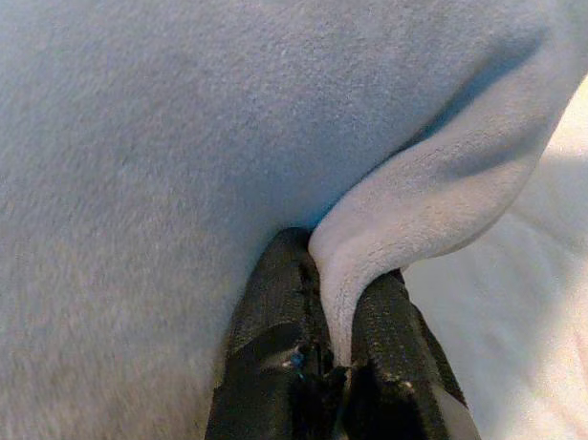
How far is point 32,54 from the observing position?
0.210 feet

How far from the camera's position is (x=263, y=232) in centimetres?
8.5

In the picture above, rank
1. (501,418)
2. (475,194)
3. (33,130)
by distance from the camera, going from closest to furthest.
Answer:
(33,130) → (475,194) → (501,418)

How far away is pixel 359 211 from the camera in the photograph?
3.27 inches

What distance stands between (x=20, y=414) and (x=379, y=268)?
0.06 meters

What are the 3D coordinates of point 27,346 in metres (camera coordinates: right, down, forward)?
(-0.043, 0.021, 0.063)

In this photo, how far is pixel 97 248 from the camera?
67 mm

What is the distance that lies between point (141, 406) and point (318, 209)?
2.10 inches

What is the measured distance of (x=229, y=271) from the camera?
8.0cm

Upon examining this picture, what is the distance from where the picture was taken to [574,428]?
0.19 metres

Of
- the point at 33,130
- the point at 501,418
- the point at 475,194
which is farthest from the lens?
the point at 501,418

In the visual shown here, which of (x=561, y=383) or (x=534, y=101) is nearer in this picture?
(x=534, y=101)

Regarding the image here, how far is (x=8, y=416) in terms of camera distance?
62mm

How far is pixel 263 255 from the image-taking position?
8.1cm

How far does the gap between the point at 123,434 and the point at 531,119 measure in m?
0.11

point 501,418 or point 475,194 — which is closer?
point 475,194

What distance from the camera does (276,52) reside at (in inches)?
2.84

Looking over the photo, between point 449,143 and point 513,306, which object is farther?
point 513,306

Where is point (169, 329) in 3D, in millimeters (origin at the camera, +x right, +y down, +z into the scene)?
(-23, 20, 72)

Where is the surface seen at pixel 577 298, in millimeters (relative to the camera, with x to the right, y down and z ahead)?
(164, 45, 227)

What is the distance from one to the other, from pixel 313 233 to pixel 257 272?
0.057 feet

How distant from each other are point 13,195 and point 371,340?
0.06 metres
